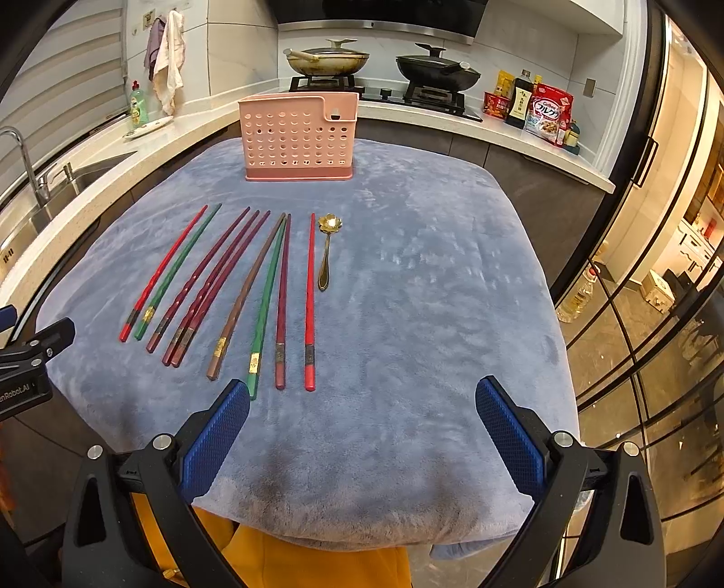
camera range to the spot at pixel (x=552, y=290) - 109.6 cm.
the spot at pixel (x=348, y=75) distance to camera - 83.3 cm.
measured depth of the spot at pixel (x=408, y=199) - 41.1 cm.
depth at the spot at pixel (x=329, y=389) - 21.3 cm.
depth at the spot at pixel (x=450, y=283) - 29.9 cm.
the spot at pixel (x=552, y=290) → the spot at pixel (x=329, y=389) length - 127.1 cm.
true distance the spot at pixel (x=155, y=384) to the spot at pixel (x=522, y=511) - 32.6 cm.
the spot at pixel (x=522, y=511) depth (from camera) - 14.9 cm.
